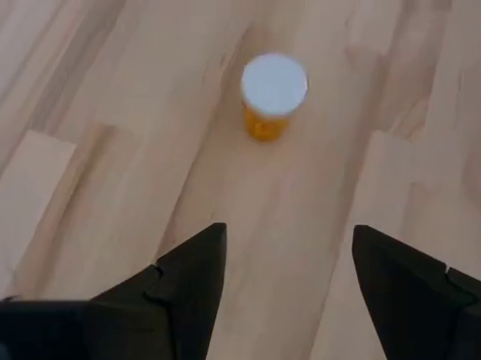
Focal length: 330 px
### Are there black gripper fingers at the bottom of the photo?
Yes, two black gripper fingers are visible there.

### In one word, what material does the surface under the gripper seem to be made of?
Wood

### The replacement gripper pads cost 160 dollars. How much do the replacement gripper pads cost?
160 dollars

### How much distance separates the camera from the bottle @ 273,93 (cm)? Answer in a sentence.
I'd say 22.2 cm.

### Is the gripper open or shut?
Open

